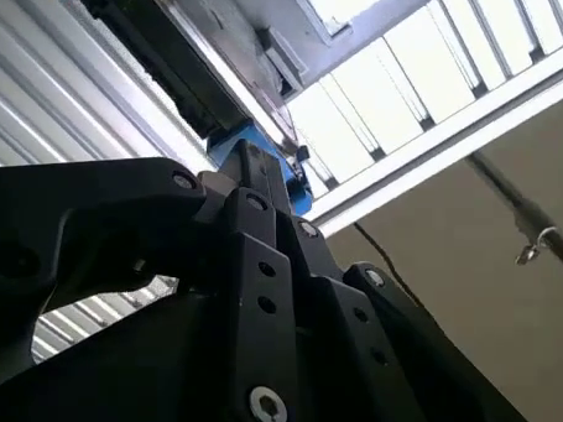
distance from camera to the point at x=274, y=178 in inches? 5.6 inches
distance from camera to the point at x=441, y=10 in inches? 12.0 inches
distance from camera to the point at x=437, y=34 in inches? 12.3 inches
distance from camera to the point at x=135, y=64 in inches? 11.9 inches
